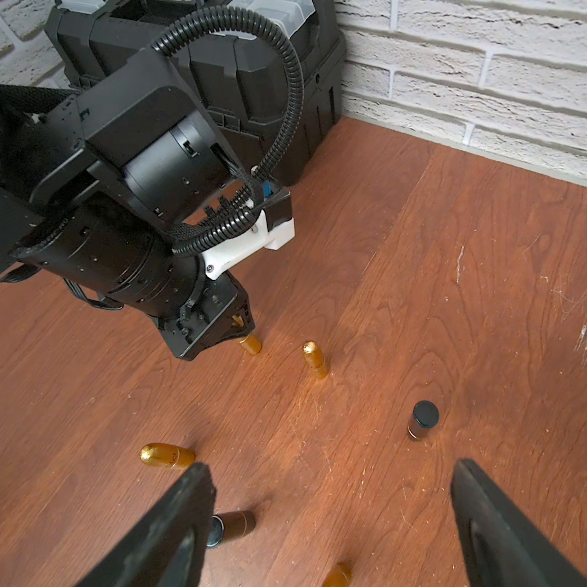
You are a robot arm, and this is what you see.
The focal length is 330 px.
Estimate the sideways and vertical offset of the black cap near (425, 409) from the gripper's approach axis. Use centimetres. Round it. right 7, down 11
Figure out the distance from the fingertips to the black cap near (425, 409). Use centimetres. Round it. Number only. 19
